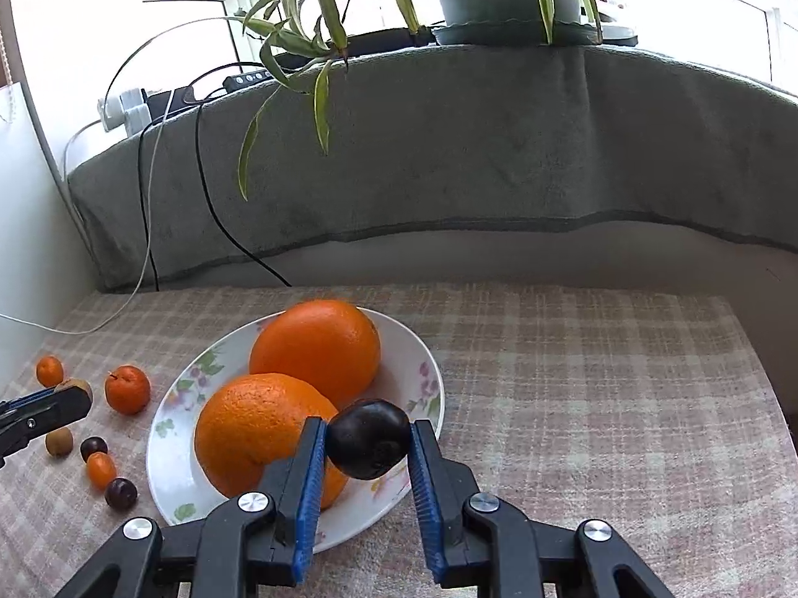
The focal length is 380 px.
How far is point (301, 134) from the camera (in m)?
0.301
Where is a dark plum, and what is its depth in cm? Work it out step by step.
Pixel: (368, 437)
Opposite edges: (335, 465), (402, 410)
Size in the image = sqrt((402 - 335)^2 + (465 - 410)^2) = 87 px
Actual size ≈ 2.8 cm
Depth = focal length * actual size / size in the image = 380 * 2.8 / 87 = 12.2 cm
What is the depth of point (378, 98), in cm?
26.4
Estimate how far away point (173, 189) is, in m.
0.372
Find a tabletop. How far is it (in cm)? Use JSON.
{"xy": [577, 376], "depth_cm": 21.4}
